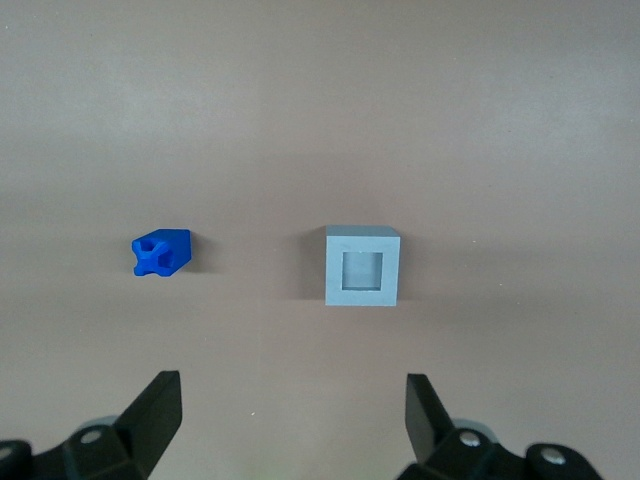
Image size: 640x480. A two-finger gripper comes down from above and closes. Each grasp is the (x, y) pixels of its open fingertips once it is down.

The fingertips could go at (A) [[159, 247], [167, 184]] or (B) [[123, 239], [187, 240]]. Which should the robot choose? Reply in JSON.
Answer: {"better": "B", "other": "finger_hits_object"}

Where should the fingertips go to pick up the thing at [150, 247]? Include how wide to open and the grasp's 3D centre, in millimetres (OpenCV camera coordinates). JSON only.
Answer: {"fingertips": [[128, 238], [183, 274]], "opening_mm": 82, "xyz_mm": [-214, 20, 488]}

